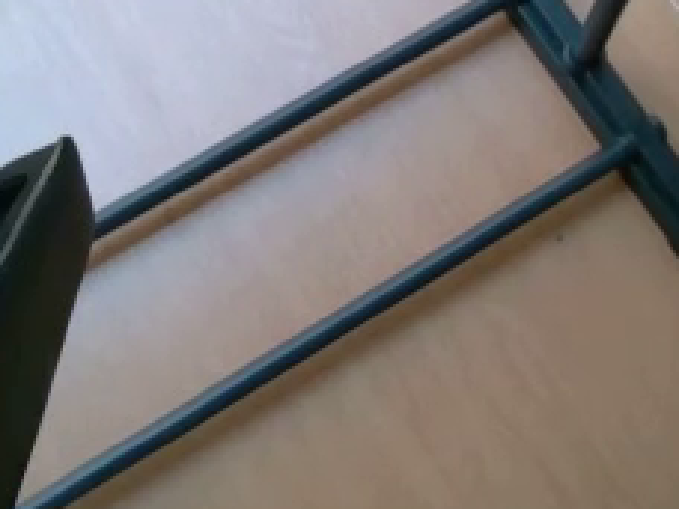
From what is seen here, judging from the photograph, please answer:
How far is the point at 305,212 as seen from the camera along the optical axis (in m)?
0.78

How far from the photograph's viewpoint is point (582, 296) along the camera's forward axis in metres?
0.76

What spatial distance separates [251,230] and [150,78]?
0.515 ft

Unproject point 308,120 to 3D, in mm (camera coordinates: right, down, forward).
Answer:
(-25, -109, 787)

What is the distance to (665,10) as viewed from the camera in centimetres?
81.1

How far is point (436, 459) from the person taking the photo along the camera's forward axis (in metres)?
0.73

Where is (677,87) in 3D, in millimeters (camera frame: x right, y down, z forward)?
(282, -139, 794)

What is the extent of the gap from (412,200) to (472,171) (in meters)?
0.05

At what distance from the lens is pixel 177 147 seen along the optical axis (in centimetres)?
79.2

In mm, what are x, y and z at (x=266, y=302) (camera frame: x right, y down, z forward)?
(-56, 37, 760)

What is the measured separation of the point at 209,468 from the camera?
0.73m

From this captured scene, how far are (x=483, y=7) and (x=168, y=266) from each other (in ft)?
1.09

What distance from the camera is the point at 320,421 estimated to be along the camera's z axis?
0.74 meters

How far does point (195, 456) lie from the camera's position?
735mm

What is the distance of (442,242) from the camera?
0.77 metres

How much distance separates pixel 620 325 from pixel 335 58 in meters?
0.32

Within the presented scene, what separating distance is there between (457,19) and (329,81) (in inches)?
4.65

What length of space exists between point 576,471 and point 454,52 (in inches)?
13.82
